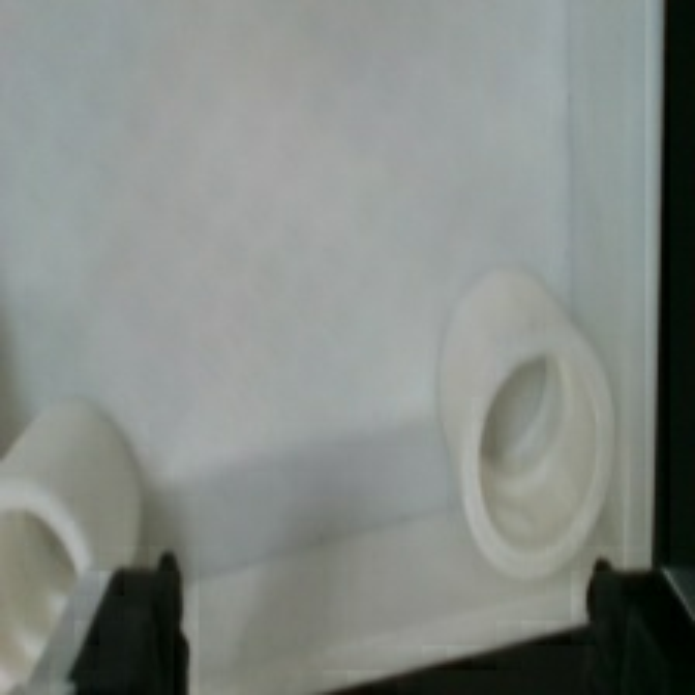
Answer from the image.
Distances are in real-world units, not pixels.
Between pixel (318, 435) and pixel (550, 321), what's the distance?

6.1 cm

How far away does pixel (355, 339) sit from the point where this was shot?

12.8 cm

What's the camera depth reading for pixel (504, 516)?

11.9 cm

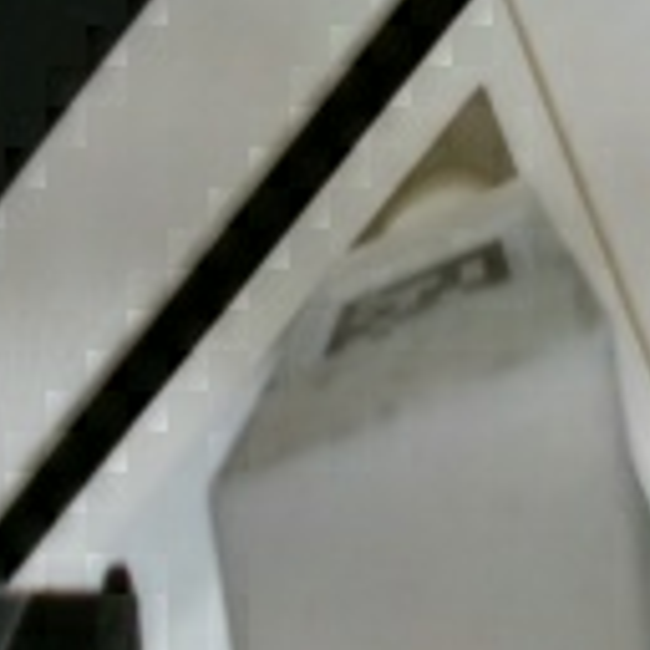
Between pixel (134, 302) and pixel (393, 200), what's the distance?

4.0 cm

How far away does pixel (393, 200) sit from the point where this was shot?

12.7 cm

What's the camera depth reading for pixel (647, 388)?

11.5 cm

